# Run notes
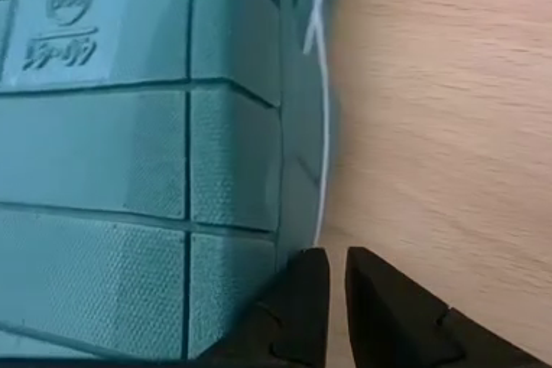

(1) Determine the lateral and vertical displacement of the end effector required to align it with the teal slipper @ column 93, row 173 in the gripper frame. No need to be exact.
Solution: 0.06 meters to the left, 0.02 meters up
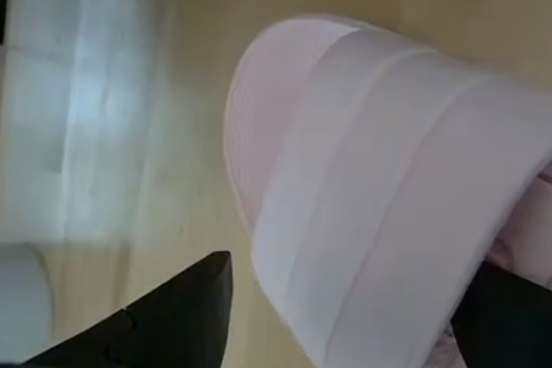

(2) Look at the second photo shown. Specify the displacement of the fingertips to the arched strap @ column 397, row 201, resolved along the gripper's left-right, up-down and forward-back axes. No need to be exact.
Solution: 0.01 meters to the right, 0.02 meters up, 0.00 meters back
